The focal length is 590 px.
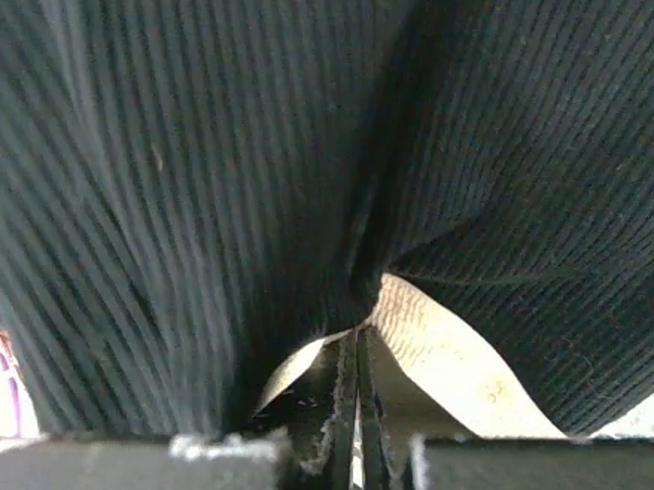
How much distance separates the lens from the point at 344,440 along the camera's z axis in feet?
0.267

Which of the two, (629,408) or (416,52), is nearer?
(416,52)

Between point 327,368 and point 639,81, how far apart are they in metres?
0.070

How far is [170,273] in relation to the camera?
0.077 metres

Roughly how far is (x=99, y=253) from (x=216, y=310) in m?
0.016

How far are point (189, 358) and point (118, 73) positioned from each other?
38mm

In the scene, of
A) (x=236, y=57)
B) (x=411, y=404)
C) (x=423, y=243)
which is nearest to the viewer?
(x=236, y=57)

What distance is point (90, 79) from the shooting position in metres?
0.066

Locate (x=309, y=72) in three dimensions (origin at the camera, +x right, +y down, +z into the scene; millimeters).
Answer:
(-2, -22, 75)

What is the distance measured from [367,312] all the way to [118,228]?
0.059 m

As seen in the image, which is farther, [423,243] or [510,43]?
[423,243]

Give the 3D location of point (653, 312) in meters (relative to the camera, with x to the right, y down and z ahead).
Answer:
(0.058, 0.012, 0.100)

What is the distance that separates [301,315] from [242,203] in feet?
0.083

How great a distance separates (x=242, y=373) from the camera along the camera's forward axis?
8.4cm

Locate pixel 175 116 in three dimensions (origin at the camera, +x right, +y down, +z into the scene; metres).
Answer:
(-0.018, -0.015, 0.069)

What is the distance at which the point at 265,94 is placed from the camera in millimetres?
73

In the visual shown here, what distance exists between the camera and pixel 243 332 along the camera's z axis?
0.082 m

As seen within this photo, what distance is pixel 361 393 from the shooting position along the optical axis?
0.324 ft

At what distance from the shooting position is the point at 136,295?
0.079 meters

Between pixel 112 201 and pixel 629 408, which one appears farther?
pixel 629 408

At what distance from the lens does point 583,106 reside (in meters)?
0.087

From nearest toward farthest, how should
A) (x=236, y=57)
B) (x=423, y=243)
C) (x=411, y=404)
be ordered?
1. (x=236, y=57)
2. (x=411, y=404)
3. (x=423, y=243)

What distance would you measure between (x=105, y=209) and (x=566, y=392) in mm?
97
